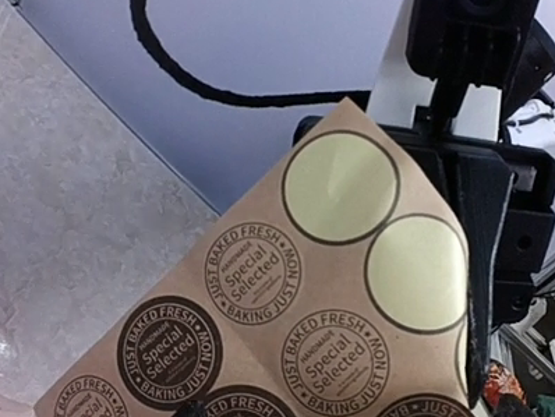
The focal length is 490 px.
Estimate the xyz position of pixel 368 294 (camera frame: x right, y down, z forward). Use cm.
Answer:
(1.9, 1.8, 10.1)

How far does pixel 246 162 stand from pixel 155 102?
0.185 meters

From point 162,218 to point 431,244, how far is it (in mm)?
581

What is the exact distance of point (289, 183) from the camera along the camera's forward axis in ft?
0.373

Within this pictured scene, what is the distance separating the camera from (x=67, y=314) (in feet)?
1.499

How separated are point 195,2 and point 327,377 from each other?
2.361ft

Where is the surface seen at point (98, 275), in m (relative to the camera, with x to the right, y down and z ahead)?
(-0.198, 0.074, 0.518)

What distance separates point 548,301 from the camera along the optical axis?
3.887 ft

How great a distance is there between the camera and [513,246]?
0.548 feet

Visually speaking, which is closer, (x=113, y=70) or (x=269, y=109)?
(x=269, y=109)

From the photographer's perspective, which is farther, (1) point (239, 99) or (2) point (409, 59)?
(1) point (239, 99)

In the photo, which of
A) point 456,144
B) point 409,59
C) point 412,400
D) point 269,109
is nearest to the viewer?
point 412,400

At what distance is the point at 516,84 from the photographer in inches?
8.91

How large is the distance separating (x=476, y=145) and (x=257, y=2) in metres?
0.597

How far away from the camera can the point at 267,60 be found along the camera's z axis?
71.4 centimetres

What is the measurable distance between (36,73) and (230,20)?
0.306 metres

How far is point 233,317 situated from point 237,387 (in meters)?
0.016

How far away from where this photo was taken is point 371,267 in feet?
0.337

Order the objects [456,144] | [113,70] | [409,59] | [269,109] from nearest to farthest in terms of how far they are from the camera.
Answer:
1. [409,59]
2. [456,144]
3. [269,109]
4. [113,70]

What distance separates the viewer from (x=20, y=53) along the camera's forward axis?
0.664m

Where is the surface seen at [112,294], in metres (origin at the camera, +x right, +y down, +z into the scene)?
(-0.180, 0.094, 0.512)

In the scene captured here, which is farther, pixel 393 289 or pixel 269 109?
pixel 269 109

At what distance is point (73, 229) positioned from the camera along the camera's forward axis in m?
0.535
